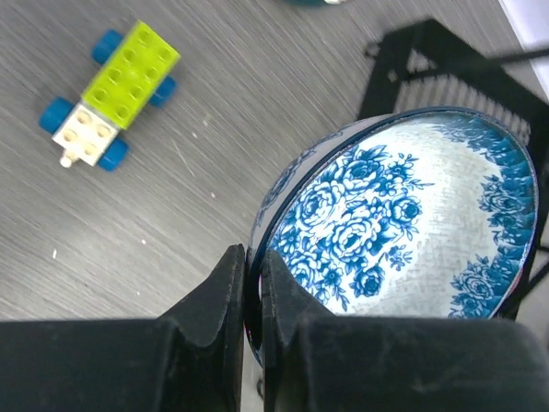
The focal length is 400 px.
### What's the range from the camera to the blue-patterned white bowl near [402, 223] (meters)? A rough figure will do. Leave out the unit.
0.19

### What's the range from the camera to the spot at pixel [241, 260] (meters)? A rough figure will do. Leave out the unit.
0.12

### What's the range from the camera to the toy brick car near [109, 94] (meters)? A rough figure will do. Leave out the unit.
0.25

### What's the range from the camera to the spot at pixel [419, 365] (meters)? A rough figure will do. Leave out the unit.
0.03

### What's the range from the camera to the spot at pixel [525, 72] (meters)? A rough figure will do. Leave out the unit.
0.54

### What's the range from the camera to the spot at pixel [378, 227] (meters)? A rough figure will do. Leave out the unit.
0.19

